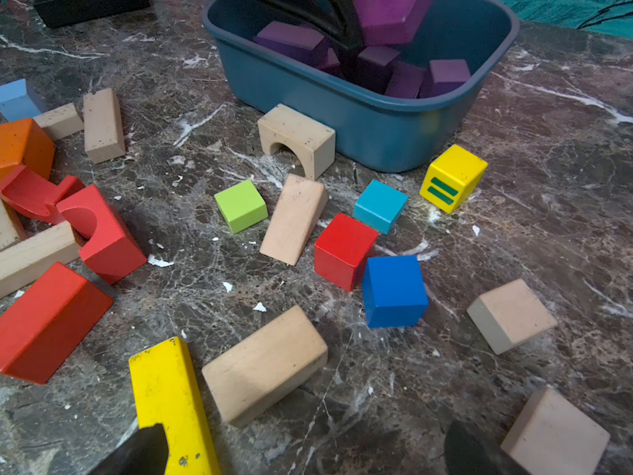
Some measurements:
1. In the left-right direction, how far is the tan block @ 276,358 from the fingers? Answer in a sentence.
The side offset from the fingertips to the tan block @ 276,358 works out to 0.5 in left.
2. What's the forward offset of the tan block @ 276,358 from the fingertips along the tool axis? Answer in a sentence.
The axial distance from the jaws to the tan block @ 276,358 is 2.1 in.
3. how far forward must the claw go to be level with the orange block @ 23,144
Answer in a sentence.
Ignoring sideways offset, the orange block @ 23,144 is ahead of the fingertips along the gripper's axis by 7.9 in.
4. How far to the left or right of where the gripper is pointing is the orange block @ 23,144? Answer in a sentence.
Lining my fingers up with the orange block @ 23,144 takes a sideways move of 9.1 in left.
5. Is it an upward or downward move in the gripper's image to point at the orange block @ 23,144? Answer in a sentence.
As shown by the wrist cam, the gripper reaches the orange block @ 23,144 in aim by moving up.
